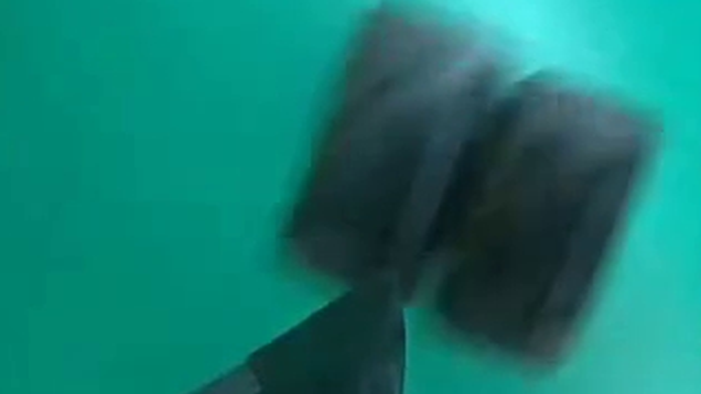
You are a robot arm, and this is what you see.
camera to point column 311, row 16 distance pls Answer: Point column 311, row 16 sits about 22.5 cm away.
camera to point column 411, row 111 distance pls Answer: Point column 411, row 111 sits about 13.9 cm away.
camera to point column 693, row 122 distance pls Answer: Point column 693, row 122 sits about 20.9 cm away.
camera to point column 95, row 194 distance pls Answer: Point column 95, row 194 sits about 24.0 cm away.
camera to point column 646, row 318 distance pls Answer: Point column 646, row 318 sits about 21.7 cm away.
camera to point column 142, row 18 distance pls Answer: Point column 142, row 18 sits about 23.3 cm away.
